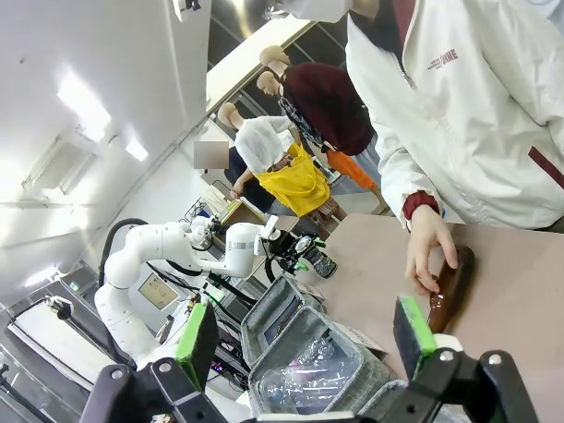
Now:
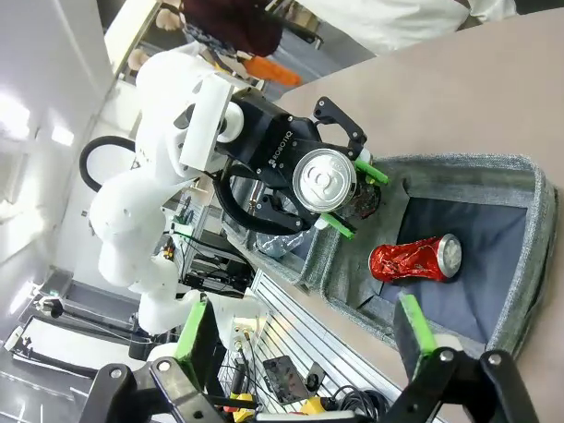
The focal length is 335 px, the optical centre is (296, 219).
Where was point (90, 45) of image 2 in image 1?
[190, 77]
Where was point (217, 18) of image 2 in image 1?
[314, 101]
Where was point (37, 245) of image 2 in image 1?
[75, 238]
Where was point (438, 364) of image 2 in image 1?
on the gripper
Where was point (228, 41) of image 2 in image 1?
[318, 129]
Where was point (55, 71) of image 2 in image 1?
[149, 89]
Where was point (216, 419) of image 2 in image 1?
on the gripper
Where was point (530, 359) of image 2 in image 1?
out of view
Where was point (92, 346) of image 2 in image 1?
[87, 353]
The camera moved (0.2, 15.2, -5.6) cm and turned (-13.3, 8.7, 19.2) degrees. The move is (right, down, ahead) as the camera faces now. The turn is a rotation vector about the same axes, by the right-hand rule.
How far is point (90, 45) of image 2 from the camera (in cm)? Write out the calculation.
Same point in image 1: (190, 77)
Lens distortion: too large to triangulate
Depth ≈ 306.4 cm
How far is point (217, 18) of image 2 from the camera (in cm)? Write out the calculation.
Same point in image 1: (314, 101)
Lens distortion: too large to triangulate
Depth ≈ 175.2 cm
